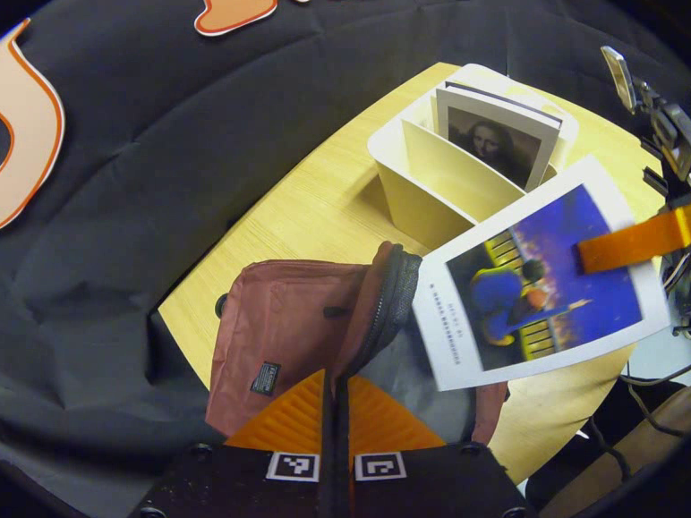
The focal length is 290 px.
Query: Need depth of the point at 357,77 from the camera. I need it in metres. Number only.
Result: 0.491
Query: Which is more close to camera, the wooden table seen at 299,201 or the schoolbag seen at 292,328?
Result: schoolbag
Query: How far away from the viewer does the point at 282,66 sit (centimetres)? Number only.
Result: 31.3
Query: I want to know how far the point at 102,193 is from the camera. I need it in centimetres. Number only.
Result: 26.6
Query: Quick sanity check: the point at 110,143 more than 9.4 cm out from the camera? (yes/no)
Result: yes
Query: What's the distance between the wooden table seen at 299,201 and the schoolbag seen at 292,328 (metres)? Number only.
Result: 0.333
